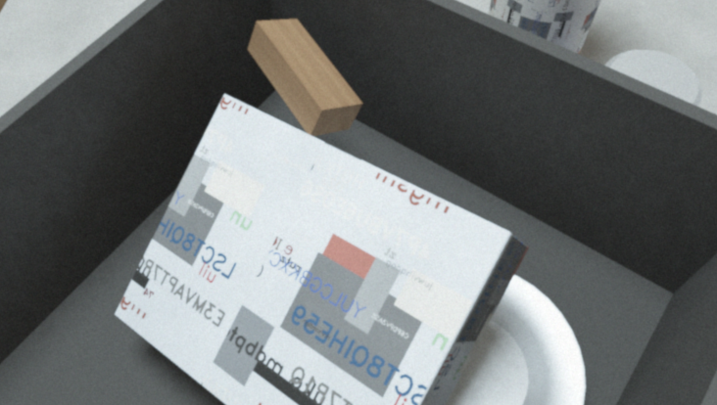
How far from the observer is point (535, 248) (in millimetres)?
494

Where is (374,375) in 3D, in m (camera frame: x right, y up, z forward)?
(0.009, -0.094, 0.333)

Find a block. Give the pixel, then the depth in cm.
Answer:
(304, 76), 40.3 cm

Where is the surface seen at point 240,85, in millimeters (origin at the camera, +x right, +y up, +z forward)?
(-103, 102, 534)

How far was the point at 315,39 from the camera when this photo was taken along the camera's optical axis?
1.678ft

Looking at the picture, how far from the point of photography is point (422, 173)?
534 millimetres

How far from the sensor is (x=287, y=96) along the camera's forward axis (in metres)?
0.414

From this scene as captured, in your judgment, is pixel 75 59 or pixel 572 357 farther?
pixel 572 357

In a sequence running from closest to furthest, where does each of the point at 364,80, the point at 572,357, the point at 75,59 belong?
the point at 75,59 → the point at 572,357 → the point at 364,80

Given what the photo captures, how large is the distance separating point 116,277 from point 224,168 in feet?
0.533

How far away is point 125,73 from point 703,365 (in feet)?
1.250

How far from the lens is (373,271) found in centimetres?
34.4

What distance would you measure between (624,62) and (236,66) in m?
0.298

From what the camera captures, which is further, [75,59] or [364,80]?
[364,80]

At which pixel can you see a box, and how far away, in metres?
[316, 287], 0.357 metres

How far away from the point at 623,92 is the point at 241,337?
268 mm

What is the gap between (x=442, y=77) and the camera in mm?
451

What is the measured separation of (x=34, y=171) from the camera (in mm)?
390

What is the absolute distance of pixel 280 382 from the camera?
1.163ft
